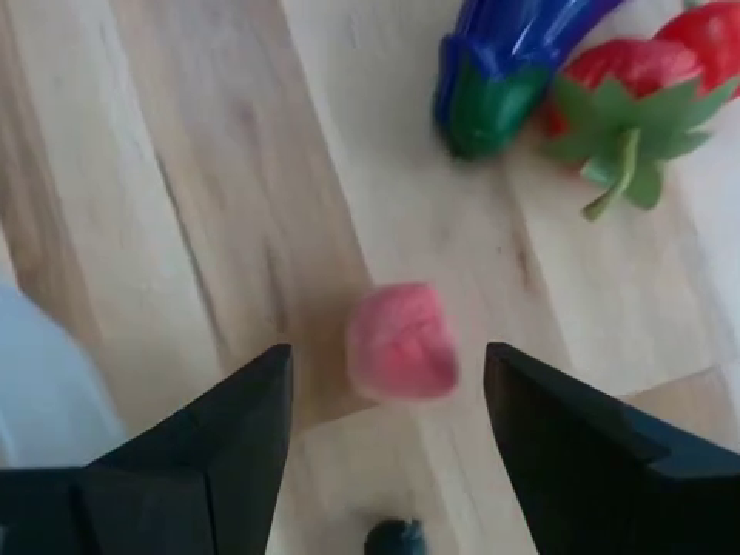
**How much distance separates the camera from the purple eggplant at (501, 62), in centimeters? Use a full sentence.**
The distance between the lens and the purple eggplant at (501, 62) is 11.3 cm.

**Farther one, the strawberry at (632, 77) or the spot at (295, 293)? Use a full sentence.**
In this photo, of the strawberry at (632, 77) and the spot at (295, 293), the more distant one is the spot at (295, 293).

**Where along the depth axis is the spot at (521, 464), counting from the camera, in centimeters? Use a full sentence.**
From the look of it, the spot at (521, 464) is 8.9 cm from the camera.

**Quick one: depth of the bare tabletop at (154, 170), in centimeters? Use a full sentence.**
Seen from the camera, the bare tabletop at (154, 170) lies at a depth of 13.1 cm.

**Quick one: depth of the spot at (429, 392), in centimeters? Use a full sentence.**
From the viewpoint of this photo, the spot at (429, 392) is 12.4 cm away.

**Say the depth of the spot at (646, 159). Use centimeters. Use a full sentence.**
The spot at (646, 159) has a depth from the camera of 11.8 cm.

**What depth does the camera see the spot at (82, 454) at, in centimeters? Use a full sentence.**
The camera is separated from the spot at (82, 454) by 12.5 cm.

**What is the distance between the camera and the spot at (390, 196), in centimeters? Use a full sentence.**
Relative to the camera, the spot at (390, 196) sits at a depth of 13.5 cm.

